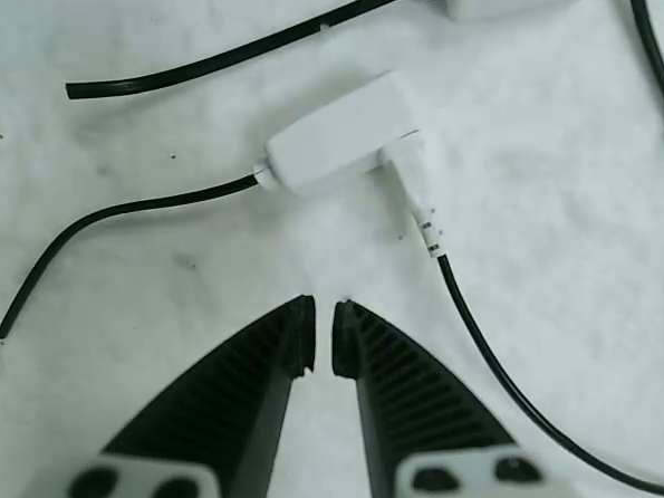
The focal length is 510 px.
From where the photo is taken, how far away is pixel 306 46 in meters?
0.185

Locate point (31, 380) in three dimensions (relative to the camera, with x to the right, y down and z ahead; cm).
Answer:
(-12.1, 5.3, 20.6)

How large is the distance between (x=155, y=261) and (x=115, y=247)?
0.017 m

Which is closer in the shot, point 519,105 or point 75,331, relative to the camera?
point 519,105

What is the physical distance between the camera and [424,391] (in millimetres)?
99

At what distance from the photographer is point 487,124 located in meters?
0.179

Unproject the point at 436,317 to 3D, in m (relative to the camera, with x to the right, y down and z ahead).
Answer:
(0.038, 0.025, 0.184)

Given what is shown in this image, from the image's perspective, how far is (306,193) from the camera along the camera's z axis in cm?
18.4

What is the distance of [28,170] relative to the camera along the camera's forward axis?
20.2 centimetres

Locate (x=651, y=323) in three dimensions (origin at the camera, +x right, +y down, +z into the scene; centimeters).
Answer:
(10.9, 2.5, 17.4)

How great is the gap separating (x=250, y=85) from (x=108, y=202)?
72 millimetres

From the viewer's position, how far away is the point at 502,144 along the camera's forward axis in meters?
0.178

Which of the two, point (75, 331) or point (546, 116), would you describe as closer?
point (546, 116)

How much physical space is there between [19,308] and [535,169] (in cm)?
20.4

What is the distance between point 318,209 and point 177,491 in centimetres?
12.6

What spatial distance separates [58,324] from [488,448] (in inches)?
7.10

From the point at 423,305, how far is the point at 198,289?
86 mm

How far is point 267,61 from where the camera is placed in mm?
187

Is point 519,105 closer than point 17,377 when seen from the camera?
Yes

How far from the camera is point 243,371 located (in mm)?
105

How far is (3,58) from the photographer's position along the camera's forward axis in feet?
0.657
